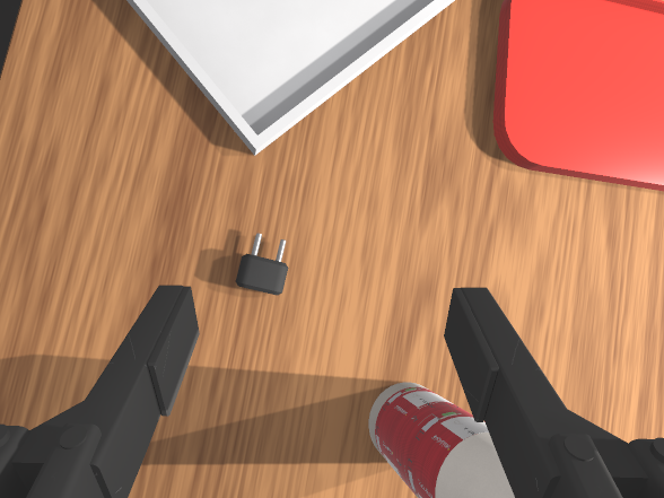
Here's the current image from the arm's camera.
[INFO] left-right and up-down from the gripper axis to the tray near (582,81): Right 24.0 cm, up 1.6 cm
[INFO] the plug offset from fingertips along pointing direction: 15.8 cm
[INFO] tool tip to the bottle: 16.3 cm
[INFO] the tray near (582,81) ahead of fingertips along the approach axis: 32.0 cm
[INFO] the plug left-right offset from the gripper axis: Left 4.1 cm
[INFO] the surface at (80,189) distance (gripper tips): 25.5 cm
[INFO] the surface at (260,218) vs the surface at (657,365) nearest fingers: The surface at (260,218)
